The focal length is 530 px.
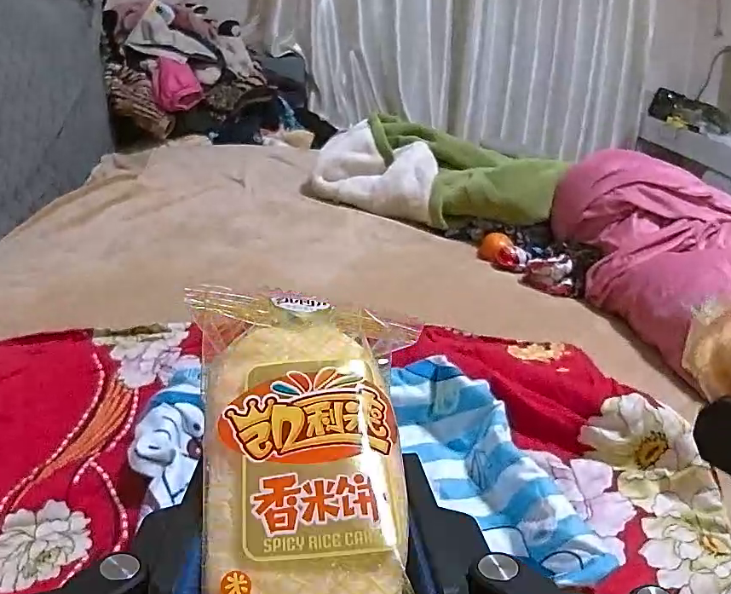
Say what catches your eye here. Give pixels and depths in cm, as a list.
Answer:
- blue striped cartoon basket [458, 462]: 47.2 cm
- yellow rice cracker packet [304, 504]: 8.7 cm
- red floral cloth [15, 428]: 41.0 cm

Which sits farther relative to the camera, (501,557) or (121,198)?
(121,198)

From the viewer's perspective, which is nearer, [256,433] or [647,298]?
[256,433]

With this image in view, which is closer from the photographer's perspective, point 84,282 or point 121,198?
point 84,282

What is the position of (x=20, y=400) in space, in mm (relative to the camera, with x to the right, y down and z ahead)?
(-351, 102, 449)

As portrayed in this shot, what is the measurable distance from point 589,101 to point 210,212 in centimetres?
252.7

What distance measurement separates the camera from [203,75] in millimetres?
1706

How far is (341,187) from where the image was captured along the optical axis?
114.1 centimetres

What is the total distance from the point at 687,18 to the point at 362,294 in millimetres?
3176

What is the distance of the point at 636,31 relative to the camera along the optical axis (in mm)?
2515

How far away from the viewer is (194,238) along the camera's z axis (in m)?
0.891

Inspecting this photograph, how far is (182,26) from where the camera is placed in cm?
177.3

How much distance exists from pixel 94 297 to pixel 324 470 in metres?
0.689

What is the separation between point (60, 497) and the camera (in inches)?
13.87

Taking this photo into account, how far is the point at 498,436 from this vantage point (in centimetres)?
44.0

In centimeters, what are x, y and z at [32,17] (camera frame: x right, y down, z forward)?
(-82.6, -74.1, 101.3)

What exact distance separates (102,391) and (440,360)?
34.1 cm

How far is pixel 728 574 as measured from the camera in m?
0.333
